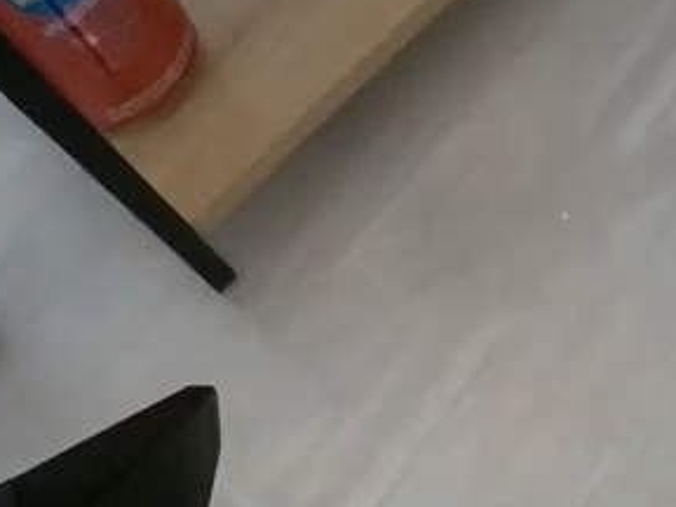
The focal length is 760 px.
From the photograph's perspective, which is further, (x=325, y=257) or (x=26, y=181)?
(x=26, y=181)

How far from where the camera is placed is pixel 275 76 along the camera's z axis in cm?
29.7

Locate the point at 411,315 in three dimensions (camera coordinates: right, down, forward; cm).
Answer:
(2.9, 2.4, 29.0)

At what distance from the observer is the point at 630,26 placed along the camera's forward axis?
0.33 meters

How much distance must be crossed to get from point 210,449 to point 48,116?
0.474 feet

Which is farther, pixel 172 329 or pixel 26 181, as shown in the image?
pixel 26 181

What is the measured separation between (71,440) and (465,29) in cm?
24.4

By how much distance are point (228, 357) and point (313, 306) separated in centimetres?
3.9

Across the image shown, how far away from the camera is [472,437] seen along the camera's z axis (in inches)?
10.39

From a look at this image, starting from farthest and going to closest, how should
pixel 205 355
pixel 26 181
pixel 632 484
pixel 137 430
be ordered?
pixel 26 181 → pixel 205 355 → pixel 632 484 → pixel 137 430

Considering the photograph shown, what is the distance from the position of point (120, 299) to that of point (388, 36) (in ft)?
0.51

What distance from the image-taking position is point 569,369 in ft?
0.87

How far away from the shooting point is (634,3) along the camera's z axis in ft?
1.08

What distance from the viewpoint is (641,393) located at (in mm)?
255

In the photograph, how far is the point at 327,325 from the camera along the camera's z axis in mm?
298

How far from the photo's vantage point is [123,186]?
0.25 meters

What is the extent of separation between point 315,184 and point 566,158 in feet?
0.35

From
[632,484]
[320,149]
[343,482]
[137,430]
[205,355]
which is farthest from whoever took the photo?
[320,149]

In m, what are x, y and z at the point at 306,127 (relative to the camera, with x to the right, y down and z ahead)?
(-0.011, -0.047, 0.291)

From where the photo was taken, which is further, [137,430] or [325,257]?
[325,257]

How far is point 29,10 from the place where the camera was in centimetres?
24.8

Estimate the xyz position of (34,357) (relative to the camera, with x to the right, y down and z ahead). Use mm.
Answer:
(-127, 44, 327)

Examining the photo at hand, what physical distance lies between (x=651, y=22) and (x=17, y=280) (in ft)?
0.98
